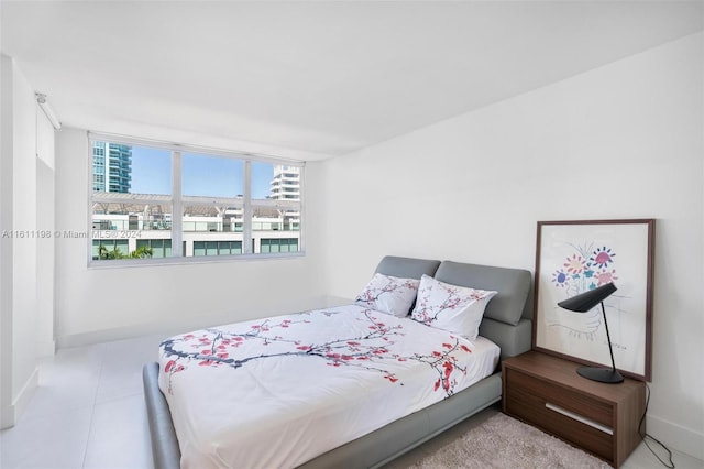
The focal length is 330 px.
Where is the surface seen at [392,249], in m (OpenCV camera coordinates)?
(0.51, 0.19, 4.17)

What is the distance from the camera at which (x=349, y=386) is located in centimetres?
177

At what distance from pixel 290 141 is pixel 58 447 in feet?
11.4

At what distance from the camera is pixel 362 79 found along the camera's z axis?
2537 mm

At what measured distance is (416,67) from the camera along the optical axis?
2.35m

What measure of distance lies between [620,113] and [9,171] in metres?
4.21

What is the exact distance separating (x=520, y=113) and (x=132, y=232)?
449 cm

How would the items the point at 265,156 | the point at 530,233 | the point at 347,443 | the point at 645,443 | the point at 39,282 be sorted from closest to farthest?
the point at 347,443, the point at 645,443, the point at 530,233, the point at 39,282, the point at 265,156

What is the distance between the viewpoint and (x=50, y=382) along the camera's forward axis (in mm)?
2807

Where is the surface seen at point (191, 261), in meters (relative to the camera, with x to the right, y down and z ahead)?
(-2.15, 0.36, 4.42)

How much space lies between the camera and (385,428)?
178 centimetres

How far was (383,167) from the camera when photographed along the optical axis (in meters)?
4.28

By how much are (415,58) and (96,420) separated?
3.31 metres

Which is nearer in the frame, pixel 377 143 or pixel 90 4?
pixel 90 4

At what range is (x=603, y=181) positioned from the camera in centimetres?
238

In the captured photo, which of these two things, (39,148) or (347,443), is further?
(39,148)

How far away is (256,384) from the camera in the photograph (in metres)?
1.77

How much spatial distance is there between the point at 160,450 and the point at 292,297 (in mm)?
3651

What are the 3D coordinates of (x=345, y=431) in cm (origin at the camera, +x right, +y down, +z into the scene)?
(-3, 99, 166)

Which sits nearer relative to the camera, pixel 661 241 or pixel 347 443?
pixel 347 443

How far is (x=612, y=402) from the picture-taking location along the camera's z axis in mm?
1836

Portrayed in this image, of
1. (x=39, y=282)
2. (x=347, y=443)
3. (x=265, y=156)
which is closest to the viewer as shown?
(x=347, y=443)

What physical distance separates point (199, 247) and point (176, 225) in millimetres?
415
